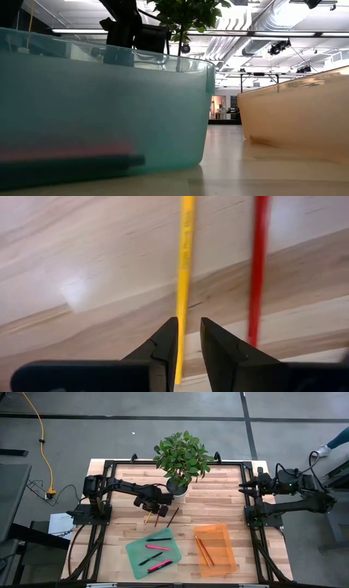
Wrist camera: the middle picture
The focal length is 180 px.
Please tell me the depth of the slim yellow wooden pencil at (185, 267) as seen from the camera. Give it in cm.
12.0 cm
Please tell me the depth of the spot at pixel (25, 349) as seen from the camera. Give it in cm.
16.7 cm
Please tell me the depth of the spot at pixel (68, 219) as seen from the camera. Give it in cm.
11.5 cm
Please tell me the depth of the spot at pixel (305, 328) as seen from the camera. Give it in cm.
12.8 cm
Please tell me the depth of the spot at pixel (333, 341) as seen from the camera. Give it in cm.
13.0 cm
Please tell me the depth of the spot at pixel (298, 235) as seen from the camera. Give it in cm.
10.5 cm
